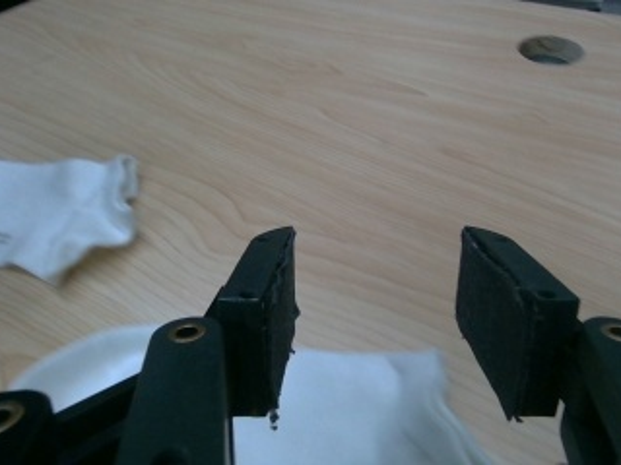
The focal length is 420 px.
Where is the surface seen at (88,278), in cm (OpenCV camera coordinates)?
(-11.3, 2.3, 22.4)

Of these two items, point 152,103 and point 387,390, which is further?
point 152,103

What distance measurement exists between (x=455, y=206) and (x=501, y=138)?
2.71 inches

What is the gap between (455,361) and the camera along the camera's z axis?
0.169 metres

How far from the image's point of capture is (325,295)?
0.650 ft

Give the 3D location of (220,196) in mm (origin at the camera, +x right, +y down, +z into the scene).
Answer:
(-52, -21, 252)

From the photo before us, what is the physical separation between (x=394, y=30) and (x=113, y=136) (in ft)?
0.816

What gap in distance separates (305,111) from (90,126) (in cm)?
15.8

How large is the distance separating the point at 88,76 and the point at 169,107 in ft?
0.343

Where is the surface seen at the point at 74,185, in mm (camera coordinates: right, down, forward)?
(-139, -28, 260)

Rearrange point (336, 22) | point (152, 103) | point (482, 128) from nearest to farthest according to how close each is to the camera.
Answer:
point (482, 128) < point (152, 103) < point (336, 22)

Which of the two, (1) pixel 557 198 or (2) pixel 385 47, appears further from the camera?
(2) pixel 385 47

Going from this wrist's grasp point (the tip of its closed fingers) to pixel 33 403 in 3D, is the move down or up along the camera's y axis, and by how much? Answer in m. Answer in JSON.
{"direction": "down", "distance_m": 0.017}

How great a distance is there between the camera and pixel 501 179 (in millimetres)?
232

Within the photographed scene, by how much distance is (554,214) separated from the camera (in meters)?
0.212

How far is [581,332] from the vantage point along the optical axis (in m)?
0.064

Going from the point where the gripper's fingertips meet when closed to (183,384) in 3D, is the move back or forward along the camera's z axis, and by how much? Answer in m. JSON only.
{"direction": "back", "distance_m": 0.053}

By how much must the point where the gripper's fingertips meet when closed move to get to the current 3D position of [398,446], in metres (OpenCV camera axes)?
(0.015, 0.072, 0.040)

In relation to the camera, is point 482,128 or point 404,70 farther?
point 404,70

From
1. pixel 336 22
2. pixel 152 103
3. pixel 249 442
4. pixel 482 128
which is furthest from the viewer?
pixel 336 22

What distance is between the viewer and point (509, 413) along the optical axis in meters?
0.073

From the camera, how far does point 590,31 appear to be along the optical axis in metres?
0.331

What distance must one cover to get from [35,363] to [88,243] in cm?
6.3

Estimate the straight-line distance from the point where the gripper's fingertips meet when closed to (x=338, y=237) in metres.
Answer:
0.109

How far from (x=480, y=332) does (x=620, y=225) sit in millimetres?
171

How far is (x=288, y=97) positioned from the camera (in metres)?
0.315

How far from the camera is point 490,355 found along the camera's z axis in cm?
8.0
